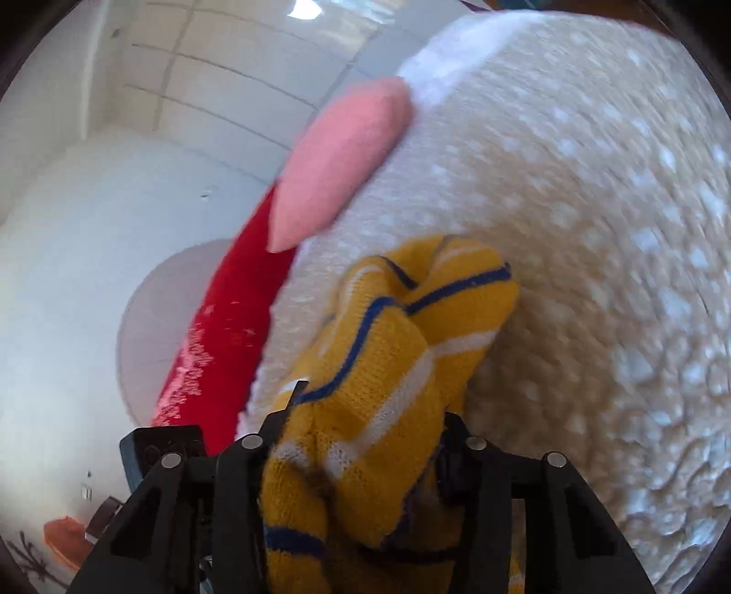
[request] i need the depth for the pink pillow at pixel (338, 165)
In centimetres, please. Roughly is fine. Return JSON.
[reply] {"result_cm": 43}
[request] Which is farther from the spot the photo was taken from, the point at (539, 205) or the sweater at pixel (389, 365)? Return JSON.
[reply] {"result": "point at (539, 205)"}
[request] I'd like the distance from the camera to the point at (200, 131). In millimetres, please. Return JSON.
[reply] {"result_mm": 1682}
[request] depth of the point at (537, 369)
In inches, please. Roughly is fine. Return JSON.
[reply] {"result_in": 5}
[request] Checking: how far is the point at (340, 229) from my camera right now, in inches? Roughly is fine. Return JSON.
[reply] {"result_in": 19}
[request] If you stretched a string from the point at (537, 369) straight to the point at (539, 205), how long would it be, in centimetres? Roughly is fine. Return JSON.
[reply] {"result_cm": 10}
